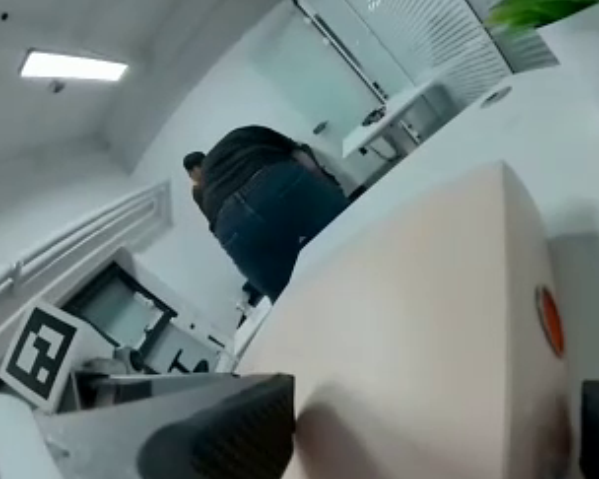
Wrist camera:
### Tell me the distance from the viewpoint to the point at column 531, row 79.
Looks like 0.342 m.

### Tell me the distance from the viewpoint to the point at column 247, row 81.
Looks like 3.772 m.

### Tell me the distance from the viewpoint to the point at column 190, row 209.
Looks like 4.516 m.

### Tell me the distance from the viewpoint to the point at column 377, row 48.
Looks like 1.738 m.

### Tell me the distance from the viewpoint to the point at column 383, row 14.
Looks like 1.218 m.

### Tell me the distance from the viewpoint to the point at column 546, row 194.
Looks like 0.163 m.

